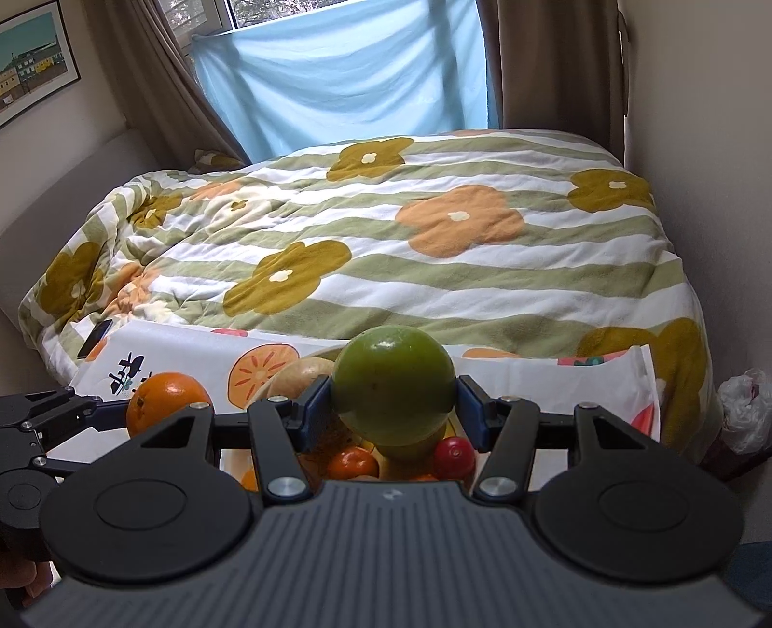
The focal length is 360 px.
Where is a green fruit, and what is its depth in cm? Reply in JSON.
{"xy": [392, 378], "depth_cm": 11.9}
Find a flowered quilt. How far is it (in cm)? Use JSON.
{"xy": [518, 243], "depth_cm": 69.2}
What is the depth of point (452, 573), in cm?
3.8
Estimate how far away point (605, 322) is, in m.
0.504
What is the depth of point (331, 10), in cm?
109.6
